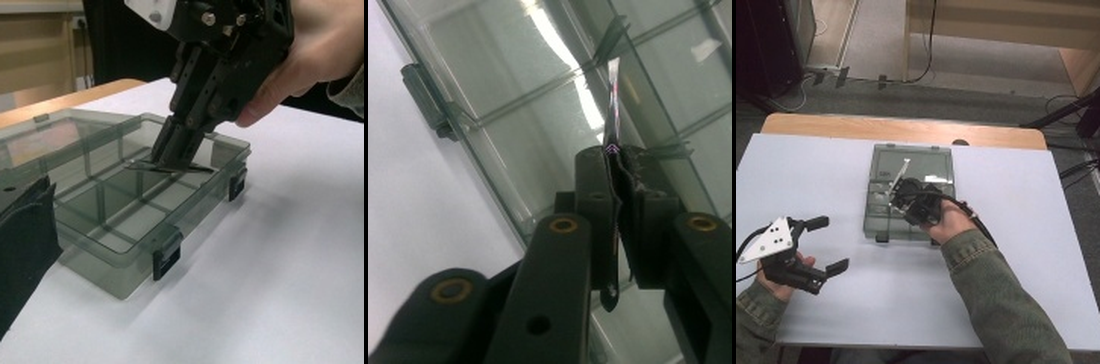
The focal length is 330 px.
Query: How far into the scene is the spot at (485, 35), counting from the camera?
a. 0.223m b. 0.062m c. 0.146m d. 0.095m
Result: c. 0.146m
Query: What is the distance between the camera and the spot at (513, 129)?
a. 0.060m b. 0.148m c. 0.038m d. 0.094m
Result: b. 0.148m
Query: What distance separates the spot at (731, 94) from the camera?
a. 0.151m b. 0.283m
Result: a. 0.151m
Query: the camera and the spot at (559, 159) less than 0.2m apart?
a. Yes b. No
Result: a. Yes
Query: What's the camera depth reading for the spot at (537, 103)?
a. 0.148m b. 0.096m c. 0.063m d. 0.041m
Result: a. 0.148m
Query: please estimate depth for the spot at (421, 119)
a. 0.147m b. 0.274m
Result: a. 0.147m
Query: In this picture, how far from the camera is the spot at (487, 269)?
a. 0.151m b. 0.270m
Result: a. 0.151m
